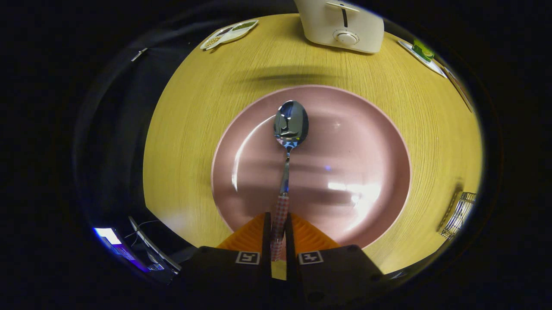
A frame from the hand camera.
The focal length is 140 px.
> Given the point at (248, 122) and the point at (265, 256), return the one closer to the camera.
point at (265, 256)
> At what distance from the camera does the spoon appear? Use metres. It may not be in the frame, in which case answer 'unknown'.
0.139
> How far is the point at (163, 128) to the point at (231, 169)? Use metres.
0.263
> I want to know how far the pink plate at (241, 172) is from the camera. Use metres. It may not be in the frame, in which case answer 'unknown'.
0.167
